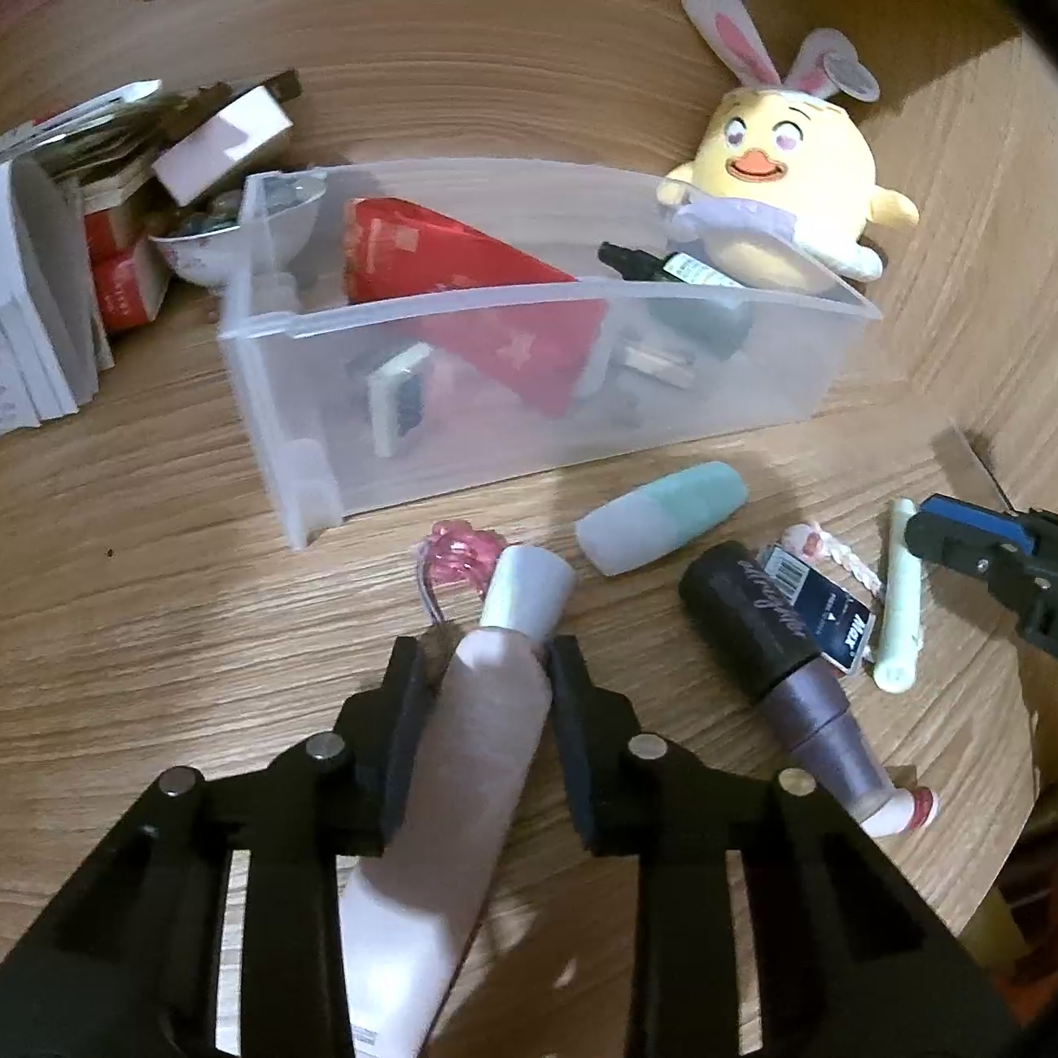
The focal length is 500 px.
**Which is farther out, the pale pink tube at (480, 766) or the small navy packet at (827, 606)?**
The small navy packet

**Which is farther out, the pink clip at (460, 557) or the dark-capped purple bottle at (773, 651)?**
The pink clip

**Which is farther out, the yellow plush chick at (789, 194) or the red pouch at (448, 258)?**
The yellow plush chick

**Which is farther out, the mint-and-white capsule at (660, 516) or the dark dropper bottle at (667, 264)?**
The dark dropper bottle

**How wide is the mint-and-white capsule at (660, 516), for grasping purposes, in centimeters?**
Roughly 2.4 centimeters

